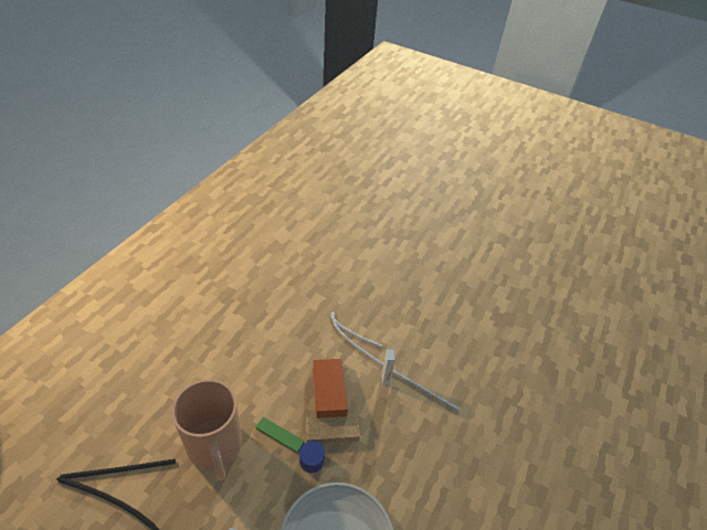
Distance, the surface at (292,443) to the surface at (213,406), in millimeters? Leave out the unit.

116

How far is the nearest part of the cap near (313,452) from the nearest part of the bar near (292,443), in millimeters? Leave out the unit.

5

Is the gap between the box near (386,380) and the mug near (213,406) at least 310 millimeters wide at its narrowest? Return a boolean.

false

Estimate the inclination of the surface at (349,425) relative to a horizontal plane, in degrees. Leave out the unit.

0

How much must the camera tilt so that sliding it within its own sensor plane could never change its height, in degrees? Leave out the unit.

44

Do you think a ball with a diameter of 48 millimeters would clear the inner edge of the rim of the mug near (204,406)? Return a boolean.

true

